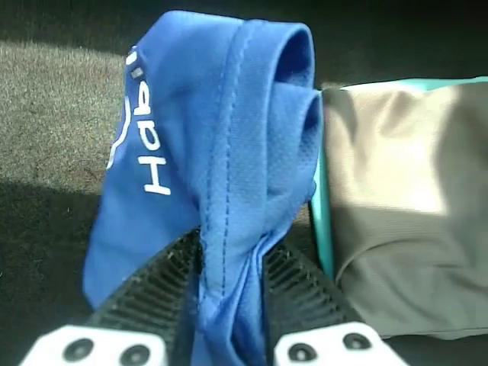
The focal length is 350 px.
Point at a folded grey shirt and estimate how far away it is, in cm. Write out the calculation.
Pixel: (396, 229)
Opposite edges: (399, 80), (399, 335)
Size in pixels = 335 − 80 = 255 px
Actual size ≈ 15.8 cm
Depth = focal length × actual size ÷ size in pixels = 350 × 15.8 ÷ 255 = 21.7 cm
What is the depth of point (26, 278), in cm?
24.2
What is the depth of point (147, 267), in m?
0.102
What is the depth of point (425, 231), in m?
0.199
